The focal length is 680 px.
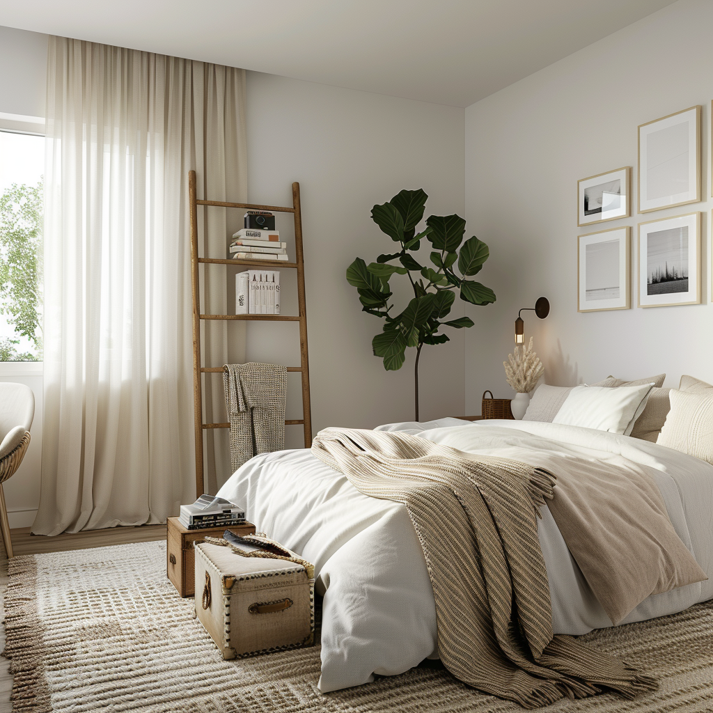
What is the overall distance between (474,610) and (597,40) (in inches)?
136

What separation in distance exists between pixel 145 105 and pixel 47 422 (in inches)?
78.8

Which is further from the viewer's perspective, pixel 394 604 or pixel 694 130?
pixel 694 130

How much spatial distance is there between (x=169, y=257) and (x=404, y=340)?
1.57m

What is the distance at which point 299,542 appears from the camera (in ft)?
7.79

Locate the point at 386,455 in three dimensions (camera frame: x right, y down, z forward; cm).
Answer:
(12, 38, 261)

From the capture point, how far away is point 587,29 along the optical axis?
3.86 meters

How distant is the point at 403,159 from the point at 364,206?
49 cm

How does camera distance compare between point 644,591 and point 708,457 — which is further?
point 708,457

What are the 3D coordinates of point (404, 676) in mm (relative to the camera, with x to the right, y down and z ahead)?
(138, 909, 1946)

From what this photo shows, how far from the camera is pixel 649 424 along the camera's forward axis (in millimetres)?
3131

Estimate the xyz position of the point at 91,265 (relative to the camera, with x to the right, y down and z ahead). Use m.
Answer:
(-1.57, -0.54, 4.06)

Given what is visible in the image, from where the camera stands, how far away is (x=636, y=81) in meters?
3.76

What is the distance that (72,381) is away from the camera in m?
3.99

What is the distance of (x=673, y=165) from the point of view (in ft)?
11.4

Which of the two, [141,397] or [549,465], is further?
[141,397]

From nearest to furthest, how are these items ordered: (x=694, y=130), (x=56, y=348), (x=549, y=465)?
(x=549, y=465)
(x=694, y=130)
(x=56, y=348)

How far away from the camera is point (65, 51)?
400 centimetres

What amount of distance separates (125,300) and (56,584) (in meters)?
1.85

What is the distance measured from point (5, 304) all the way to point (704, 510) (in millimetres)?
3810

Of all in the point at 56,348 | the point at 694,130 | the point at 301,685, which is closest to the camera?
the point at 301,685

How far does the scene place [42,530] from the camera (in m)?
3.88

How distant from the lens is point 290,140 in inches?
183
